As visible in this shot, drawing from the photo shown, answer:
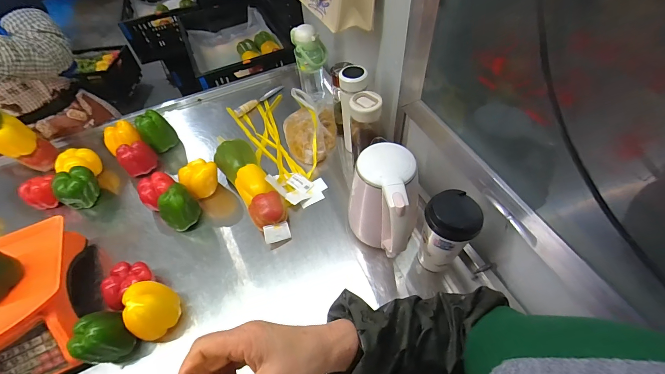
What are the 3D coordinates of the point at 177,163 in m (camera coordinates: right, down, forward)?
(-0.487, -0.072, 0.963)

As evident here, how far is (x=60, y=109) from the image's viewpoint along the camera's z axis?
97.4cm

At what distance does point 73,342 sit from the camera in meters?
0.515

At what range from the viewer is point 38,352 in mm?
550

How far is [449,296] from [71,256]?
77.6 centimetres

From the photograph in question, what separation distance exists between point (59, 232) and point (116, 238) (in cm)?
15.0

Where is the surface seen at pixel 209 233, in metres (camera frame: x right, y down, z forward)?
(-0.307, 0.117, 0.769)

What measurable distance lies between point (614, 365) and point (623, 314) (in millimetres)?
310

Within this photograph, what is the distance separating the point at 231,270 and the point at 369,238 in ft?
1.021

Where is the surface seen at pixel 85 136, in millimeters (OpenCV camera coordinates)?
(-838, -173, 1043)

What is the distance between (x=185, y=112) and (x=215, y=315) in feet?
2.305

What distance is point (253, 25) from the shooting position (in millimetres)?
1673

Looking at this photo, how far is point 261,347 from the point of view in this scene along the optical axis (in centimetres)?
27.1

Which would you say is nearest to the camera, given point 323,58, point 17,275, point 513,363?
point 513,363

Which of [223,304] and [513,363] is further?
[223,304]

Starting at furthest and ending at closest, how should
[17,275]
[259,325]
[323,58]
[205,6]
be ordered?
[205,6] > [323,58] > [17,275] > [259,325]

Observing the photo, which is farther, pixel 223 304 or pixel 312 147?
pixel 312 147

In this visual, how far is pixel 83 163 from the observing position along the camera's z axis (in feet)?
2.743

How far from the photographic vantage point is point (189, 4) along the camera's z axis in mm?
1807

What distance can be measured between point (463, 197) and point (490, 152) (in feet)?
0.429

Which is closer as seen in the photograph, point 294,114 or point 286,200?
point 286,200

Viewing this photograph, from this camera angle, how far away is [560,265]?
0.434m

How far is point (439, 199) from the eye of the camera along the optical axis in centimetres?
51.2
